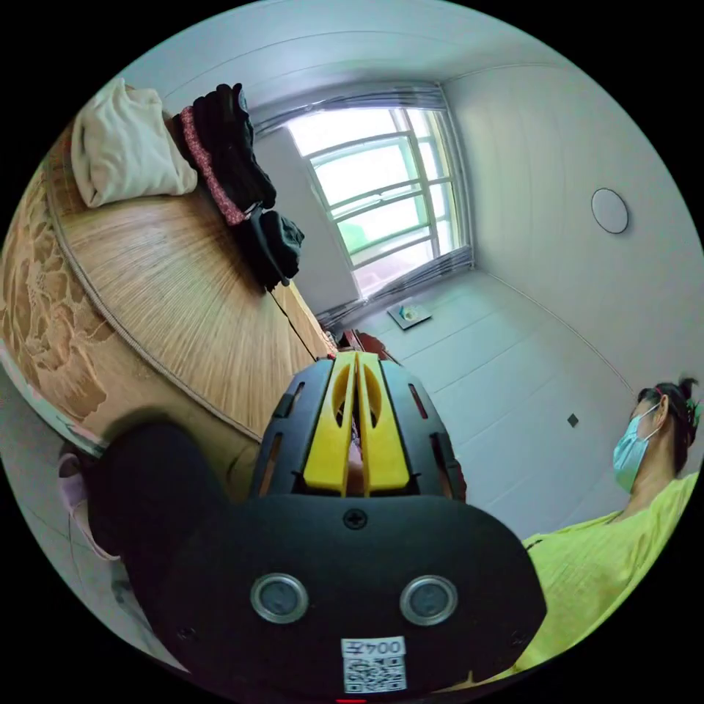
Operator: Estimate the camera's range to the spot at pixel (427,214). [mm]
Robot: ~3066 millimetres
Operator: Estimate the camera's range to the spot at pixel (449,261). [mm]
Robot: ~3668 millimetres
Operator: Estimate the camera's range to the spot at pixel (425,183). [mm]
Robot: ~2625 millimetres
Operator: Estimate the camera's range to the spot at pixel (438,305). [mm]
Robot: ~3502 millimetres
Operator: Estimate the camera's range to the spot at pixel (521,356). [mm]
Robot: ~2346 millimetres
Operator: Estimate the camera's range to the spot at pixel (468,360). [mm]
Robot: ~2632 millimetres
